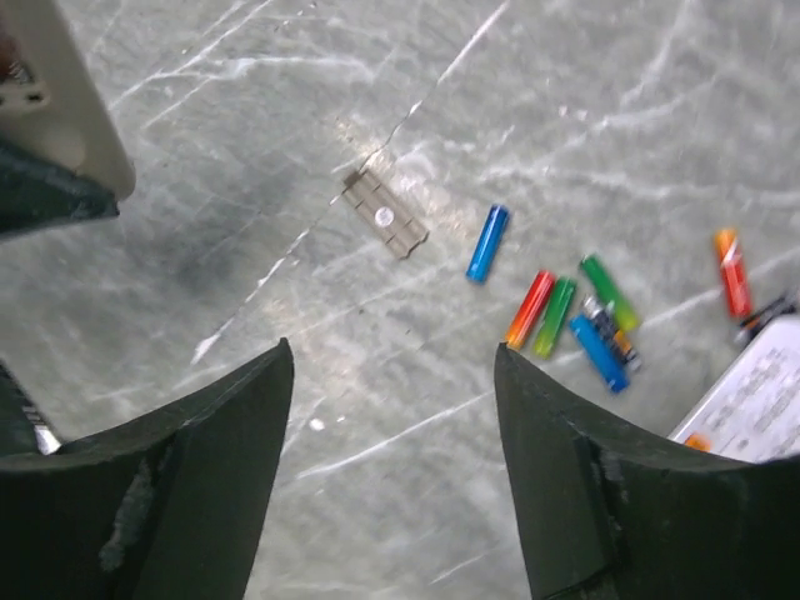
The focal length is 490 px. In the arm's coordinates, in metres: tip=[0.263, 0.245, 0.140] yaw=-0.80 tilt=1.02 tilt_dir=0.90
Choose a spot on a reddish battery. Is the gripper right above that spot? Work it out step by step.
Reddish battery: at (726, 240)
Spot straight below the gripper: (450, 360)
Error right in the picture ≈ 0.141 m
Error up in the picture ≈ 0.059 m
Picture right, in the arm's axes = (cos(yaw), sin(yaw)) = (cos(-0.80), sin(-0.80)) = (0.697, -0.717)
Picture up, in the arm's axes = (-sin(yaw), cos(yaw)) = (0.717, 0.697)
Move = error right * picture right + error up * picture up = 0.141 * (0.697, -0.717) + 0.059 * (0.717, 0.697) = (0.141, -0.060) m
New position = tip + move = (0.263, 0.245) + (0.141, -0.060) = (0.404, 0.185) m
Length of the move = sqrt(0.141^2 + (-0.060)^2) = 0.153 m
Lined up (within 0.02 m)? 0.153 >= 0.02, so no
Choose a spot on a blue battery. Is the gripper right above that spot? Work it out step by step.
Blue battery: at (495, 224)
Spot straight below the gripper: (450, 360)
Error right in the picture ≈ 0.027 m
Error up in the picture ≈ 0.073 m
Picture right, in the arm's axes = (cos(yaw), sin(yaw)) = (cos(-0.80), sin(-0.80)) = (0.697, -0.717)
Picture up, in the arm's axes = (-sin(yaw), cos(yaw)) = (0.717, 0.697)
Move = error right * picture right + error up * picture up = 0.027 * (0.697, -0.717) + 0.073 * (0.717, 0.697) = (0.071, 0.032) m
New position = tip + move = (0.263, 0.245) + (0.071, 0.032) = (0.334, 0.277) m
Length of the move = sqrt(0.071^2 + 0.032^2) = 0.078 m
Lined up (within 0.02 m)? 0.078 >= 0.02, so no
